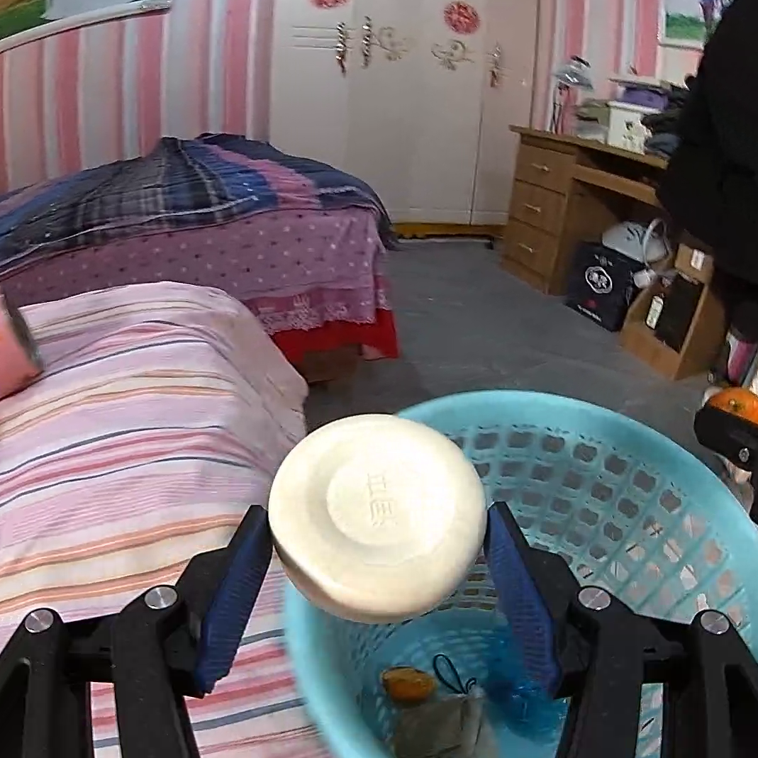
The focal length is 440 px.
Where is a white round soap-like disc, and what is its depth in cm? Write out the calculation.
Location: (376, 515)
Edge pixels: (269, 519), (486, 519)
Size in pixels = 486 - 269 = 217 px
Actual size ~ 5.7 cm
Distance from the camera = focal length * actual size / size in pixels = 440 * 5.7 / 217 = 11.6 cm
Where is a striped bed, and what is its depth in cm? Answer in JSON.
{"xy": [93, 451], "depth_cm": 19.9}
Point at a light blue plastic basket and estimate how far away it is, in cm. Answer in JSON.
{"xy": [518, 408], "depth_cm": 26.1}
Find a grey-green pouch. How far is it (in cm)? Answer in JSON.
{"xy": [447, 742], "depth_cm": 25.1}
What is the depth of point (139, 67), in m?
1.688
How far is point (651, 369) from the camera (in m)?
1.352
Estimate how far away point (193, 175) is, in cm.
88.8
